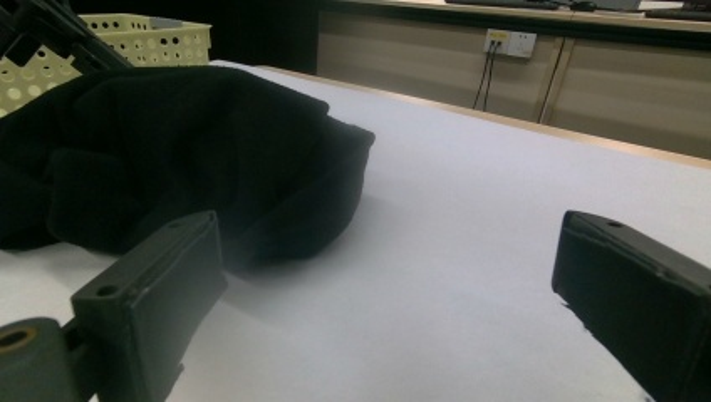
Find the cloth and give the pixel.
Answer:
(193, 158)

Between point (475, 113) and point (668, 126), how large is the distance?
1088 mm

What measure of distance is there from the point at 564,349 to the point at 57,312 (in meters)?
0.242

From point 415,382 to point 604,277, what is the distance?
10.0 centimetres

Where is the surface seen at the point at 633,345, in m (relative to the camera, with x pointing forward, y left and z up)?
(0.073, -0.056, -0.029)

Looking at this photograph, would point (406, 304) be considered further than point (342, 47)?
No

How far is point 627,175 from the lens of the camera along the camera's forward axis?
32.8 centimetres

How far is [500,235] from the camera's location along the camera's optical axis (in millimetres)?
243

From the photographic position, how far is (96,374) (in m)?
0.059

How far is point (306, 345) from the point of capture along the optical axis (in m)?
0.165

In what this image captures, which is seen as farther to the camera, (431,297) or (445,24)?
(445,24)

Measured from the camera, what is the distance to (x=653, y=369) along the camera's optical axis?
6.8 centimetres

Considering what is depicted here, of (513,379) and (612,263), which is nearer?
(612,263)

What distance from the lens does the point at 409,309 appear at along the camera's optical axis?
0.186m

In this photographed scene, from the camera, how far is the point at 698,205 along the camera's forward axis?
287 mm

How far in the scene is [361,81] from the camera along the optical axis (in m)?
1.700

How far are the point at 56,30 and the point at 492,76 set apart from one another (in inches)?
55.88

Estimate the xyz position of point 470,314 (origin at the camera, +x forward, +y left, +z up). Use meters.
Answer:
(0.185, -0.059, -0.058)
